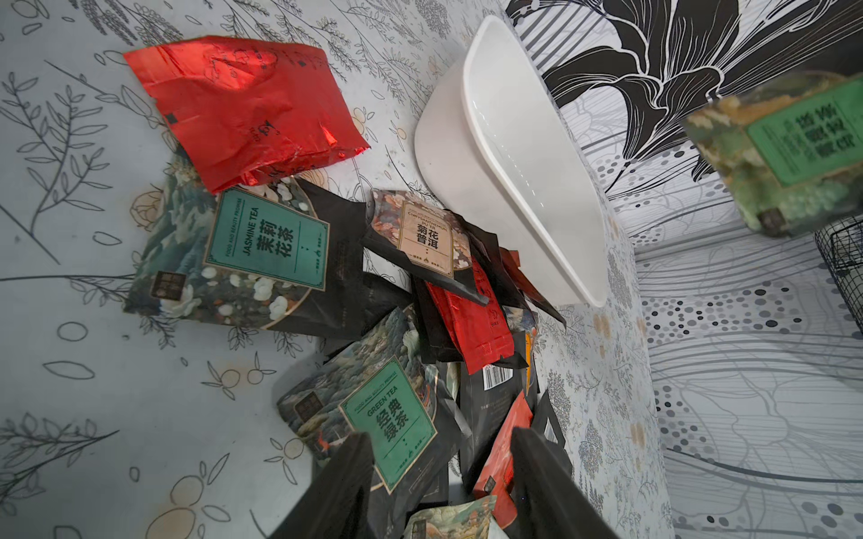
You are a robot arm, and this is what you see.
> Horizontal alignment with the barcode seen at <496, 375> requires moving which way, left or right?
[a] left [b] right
b
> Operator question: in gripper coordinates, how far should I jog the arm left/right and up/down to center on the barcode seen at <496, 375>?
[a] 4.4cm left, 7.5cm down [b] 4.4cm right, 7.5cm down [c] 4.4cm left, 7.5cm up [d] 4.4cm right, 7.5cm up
b
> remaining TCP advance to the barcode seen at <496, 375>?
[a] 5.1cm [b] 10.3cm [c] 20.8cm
b
